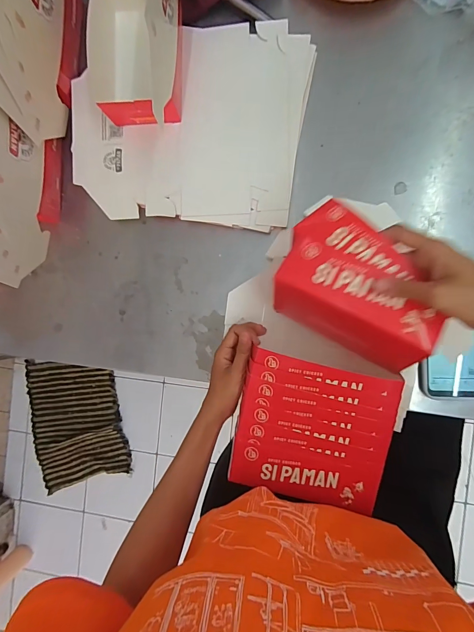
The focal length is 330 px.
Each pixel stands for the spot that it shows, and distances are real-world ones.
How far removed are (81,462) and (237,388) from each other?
129.0cm

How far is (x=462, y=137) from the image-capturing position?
49.4 centimetres

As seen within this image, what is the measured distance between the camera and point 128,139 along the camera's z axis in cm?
52.7

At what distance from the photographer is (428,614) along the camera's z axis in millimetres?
213

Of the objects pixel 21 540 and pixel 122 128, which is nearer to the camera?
pixel 122 128

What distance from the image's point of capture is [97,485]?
55.50 inches

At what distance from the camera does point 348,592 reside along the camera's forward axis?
0.237 meters

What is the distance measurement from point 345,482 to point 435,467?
245 mm

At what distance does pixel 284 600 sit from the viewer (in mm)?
225

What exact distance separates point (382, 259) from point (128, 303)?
39.7 cm

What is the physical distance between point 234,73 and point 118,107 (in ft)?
0.592

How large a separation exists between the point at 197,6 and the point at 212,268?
1.310 feet

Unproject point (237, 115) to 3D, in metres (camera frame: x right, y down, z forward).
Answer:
(0.001, -0.304, 0.506)

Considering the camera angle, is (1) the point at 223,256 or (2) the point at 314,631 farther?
(1) the point at 223,256

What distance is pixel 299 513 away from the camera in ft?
1.062

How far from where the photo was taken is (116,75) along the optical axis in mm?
518

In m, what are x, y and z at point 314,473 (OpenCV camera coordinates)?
(0.094, 0.191, 0.406)

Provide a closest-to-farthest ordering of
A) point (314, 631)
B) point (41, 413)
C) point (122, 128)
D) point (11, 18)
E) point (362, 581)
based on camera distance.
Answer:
point (314, 631), point (362, 581), point (11, 18), point (122, 128), point (41, 413)

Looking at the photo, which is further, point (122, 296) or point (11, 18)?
point (122, 296)

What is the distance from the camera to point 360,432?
0.393m

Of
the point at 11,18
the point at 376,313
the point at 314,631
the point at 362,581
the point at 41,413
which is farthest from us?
the point at 41,413

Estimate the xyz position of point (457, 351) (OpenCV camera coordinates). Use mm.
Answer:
(299, 48, 453)

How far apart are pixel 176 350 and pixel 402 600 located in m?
0.407
